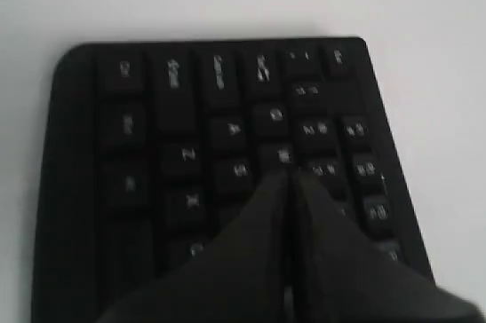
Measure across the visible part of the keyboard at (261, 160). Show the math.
Real span ≈ 14.2 cm
Endpoints: (40, 193), (393, 141)
Span in pixels = √((393 − 40)² + (193 − 141)²) = 357 px
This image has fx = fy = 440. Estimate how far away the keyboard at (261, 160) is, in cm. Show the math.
Distance = focal length × real span / span in pixels = 440 × 14.2 / 357 = 17.5 cm
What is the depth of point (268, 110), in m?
0.19
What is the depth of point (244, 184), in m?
0.17
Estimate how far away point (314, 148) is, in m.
0.18
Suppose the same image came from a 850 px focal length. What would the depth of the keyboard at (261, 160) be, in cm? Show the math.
Distance = focal length × real span / span in pixels = 850 × 14.2 / 357 = 33.8 cm
